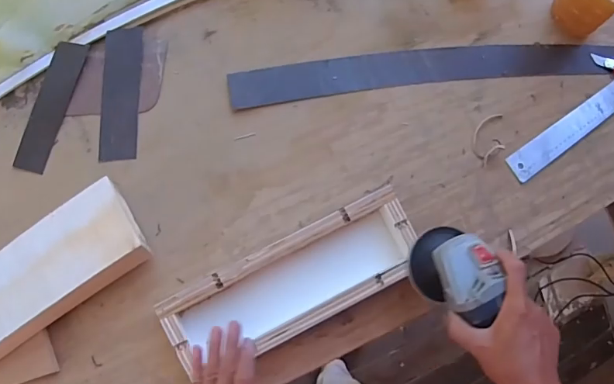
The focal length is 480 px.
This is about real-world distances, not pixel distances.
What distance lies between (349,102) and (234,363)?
359 mm

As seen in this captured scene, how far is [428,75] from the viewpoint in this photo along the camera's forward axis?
0.631m

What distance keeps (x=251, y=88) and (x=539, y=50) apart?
43.5cm

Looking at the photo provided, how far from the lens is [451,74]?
63.6 centimetres

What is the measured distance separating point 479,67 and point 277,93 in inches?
11.40

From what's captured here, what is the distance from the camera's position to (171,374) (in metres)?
0.523

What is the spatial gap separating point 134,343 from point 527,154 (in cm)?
57.2

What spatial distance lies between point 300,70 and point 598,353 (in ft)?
4.758

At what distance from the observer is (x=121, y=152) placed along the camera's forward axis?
583 millimetres

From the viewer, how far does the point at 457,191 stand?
1.966 ft

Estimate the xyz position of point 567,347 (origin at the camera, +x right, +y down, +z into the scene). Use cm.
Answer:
(87.2, 49.2, 135.6)

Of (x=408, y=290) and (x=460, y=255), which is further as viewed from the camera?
(x=408, y=290)

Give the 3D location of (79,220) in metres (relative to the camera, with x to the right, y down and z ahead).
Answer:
(-0.260, 0.026, 0.502)

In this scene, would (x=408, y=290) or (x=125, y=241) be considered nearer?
(x=125, y=241)

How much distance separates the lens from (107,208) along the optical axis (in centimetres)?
50.8

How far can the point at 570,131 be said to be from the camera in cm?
61.9

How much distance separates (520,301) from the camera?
1.324ft

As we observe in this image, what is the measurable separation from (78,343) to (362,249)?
0.373 m

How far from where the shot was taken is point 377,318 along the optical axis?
558 mm

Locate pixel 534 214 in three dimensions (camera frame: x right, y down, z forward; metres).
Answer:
(0.305, 0.023, 0.590)
